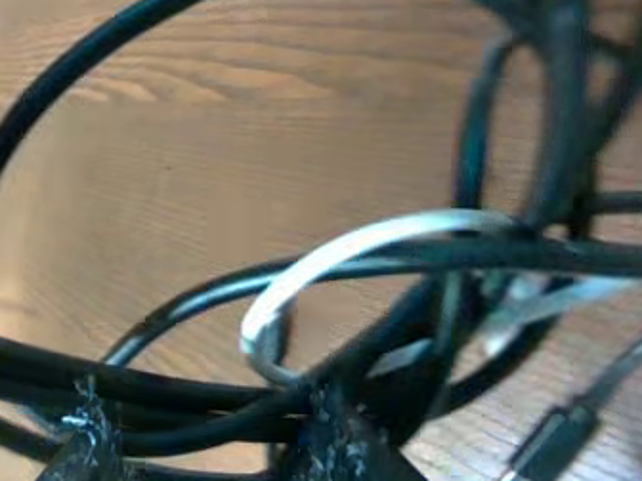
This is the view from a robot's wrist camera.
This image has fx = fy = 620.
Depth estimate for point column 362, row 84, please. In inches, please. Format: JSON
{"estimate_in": 12.6}
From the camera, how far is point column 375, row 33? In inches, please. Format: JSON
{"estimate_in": 12.6}
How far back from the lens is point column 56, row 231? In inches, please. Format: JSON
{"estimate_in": 18.8}
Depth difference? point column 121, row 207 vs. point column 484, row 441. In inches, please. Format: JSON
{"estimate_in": 7.0}
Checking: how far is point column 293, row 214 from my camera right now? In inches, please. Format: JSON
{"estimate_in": 12.9}
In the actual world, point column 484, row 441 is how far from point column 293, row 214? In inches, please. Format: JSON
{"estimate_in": 5.6}
